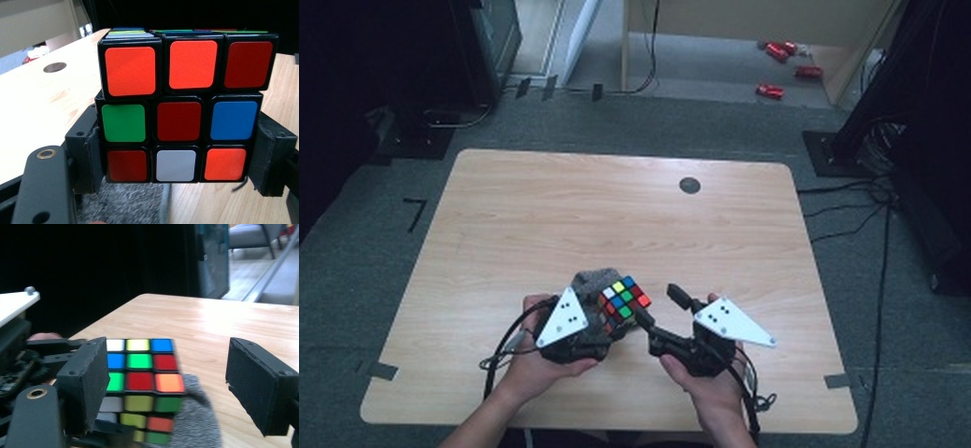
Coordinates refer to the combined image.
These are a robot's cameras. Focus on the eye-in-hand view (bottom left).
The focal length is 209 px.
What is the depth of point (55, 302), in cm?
97.5
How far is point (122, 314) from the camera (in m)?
0.615
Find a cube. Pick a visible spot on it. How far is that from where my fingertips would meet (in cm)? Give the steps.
Where the fingertips would meet: at (167, 351), depth ≈ 11.2 cm
Cube: at (142, 368), depth ≈ 13.9 cm
Forward = object depth - fingertip depth = 13.9 - 11.2 = 2.7 cm
Right of the fingertips ≈ -1.5 cm
Down from the fingertips ≈ 1.3 cm
Distance = √(forward² + right² + down²) = √(2.7² + (-1.5)² + 1.3²) = 3.4 cm
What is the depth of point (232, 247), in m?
2.836
